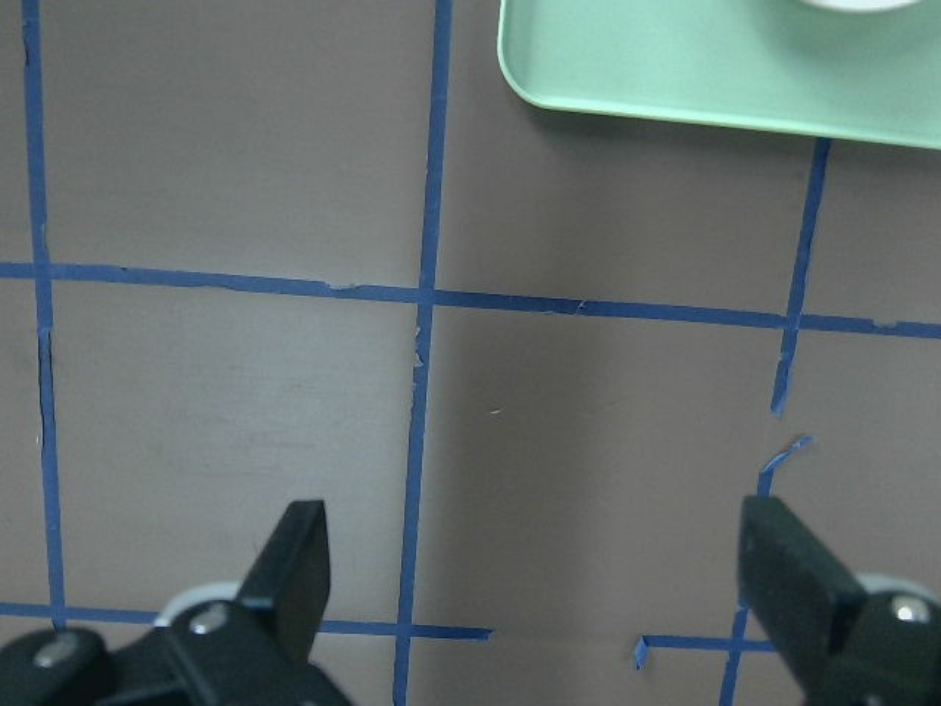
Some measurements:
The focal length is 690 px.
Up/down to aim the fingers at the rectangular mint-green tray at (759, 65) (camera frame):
up
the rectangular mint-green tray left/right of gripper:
right
